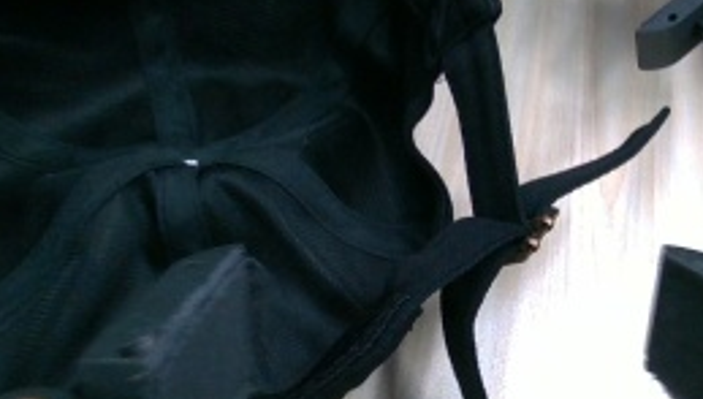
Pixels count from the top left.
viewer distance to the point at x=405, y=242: 0.202 meters
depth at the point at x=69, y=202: 0.192 meters
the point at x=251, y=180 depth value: 0.193 meters
